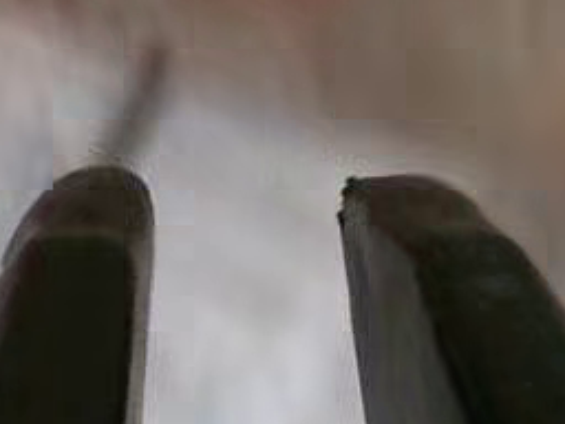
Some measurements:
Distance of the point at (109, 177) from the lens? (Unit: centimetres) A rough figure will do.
9
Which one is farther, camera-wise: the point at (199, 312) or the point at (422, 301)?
point at (199, 312)
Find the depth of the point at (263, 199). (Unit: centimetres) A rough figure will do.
82
